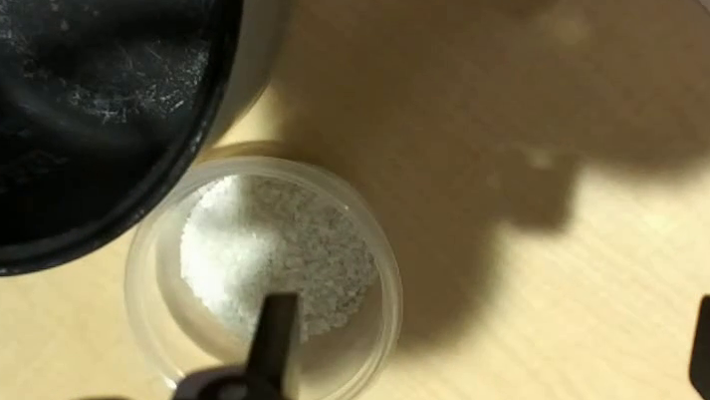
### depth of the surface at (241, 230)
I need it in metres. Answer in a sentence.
Its depth is about 0.415 m.

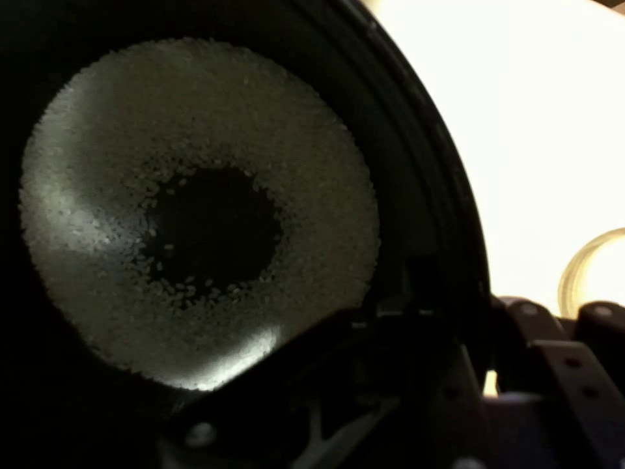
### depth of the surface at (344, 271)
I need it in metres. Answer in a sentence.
Its depth is about 0.209 m.

